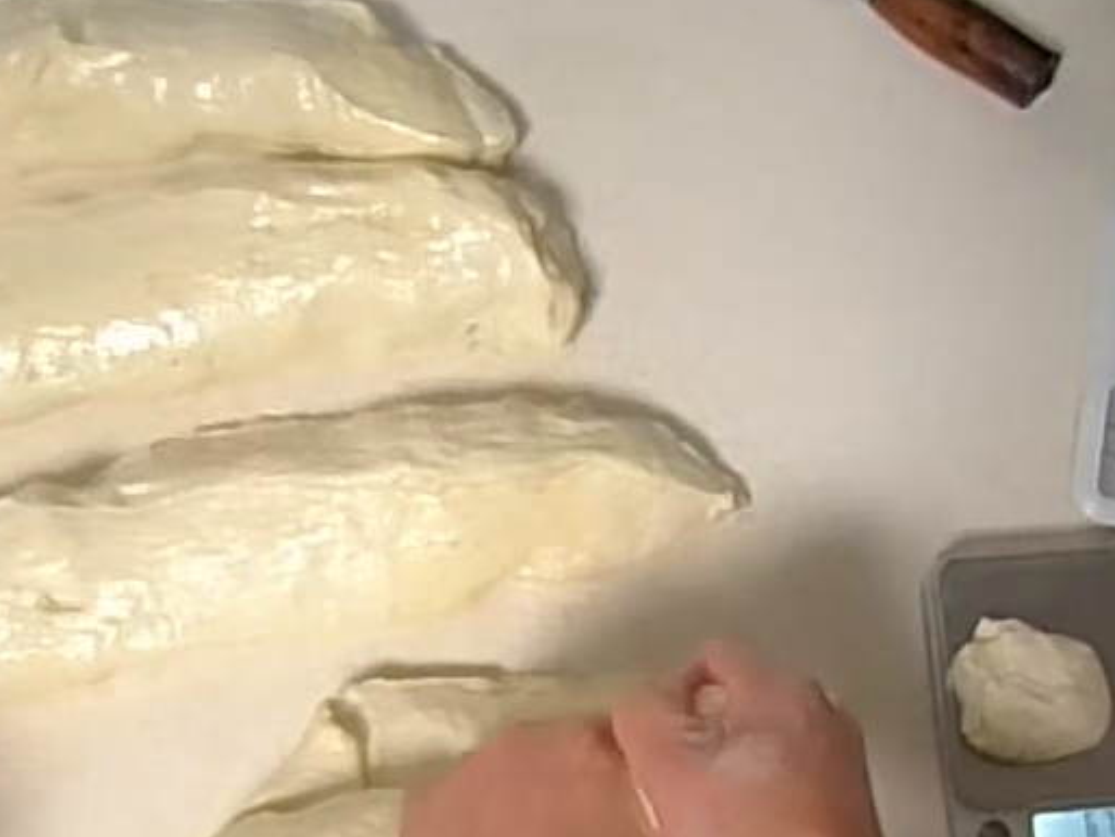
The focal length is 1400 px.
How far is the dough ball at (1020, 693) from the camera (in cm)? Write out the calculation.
Opposite edges: (949, 692), (1111, 693)
Physical size ≈ 6.3 cm
Size in pixels = √((1111 - 949)² + (693 - 692)²) = 162 px
Distance from the camera = focal length × physical size / size in pixels = 1400 × 6.3 / 162 = 54.4 cm
